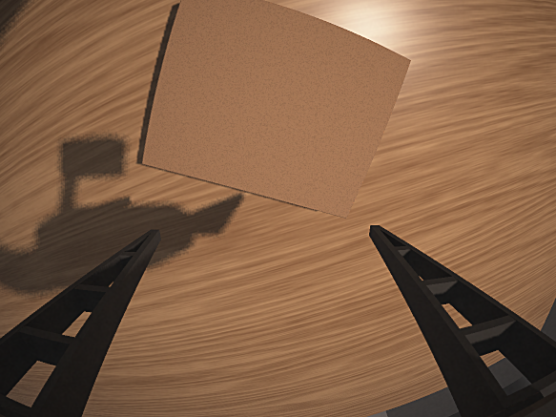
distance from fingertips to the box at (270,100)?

roughly 11.5 cm

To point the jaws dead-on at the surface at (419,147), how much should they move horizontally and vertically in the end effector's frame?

15.8 cm to the right, 1.4 cm up

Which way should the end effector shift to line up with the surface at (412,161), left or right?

right

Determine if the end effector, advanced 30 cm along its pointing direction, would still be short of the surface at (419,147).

no

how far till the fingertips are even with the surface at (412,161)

roughly 15.1 cm

